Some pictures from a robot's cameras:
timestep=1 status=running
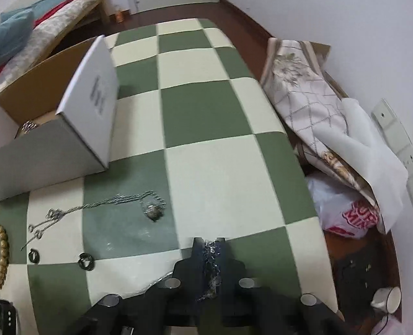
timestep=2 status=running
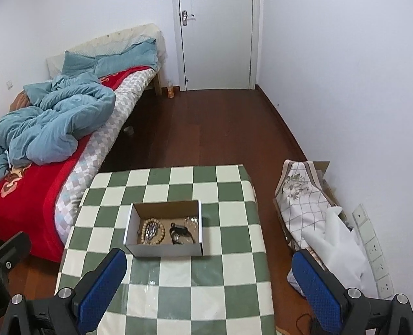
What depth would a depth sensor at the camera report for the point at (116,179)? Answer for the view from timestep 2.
25.8 inches

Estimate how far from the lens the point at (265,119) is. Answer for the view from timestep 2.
71.9 inches

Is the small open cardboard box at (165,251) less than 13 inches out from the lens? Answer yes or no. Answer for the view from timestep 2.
No

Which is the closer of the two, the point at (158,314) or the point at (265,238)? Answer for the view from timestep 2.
The point at (158,314)

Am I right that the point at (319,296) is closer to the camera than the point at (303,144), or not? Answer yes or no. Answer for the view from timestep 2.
Yes

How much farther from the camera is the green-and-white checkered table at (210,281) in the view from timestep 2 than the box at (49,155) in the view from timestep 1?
11.3 inches

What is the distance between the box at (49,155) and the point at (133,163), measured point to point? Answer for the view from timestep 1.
2.8 inches

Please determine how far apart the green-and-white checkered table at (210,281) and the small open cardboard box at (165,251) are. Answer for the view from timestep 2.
5.0 inches

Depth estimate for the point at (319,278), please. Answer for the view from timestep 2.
2.8 inches

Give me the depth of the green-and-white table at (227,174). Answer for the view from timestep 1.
5.9 inches

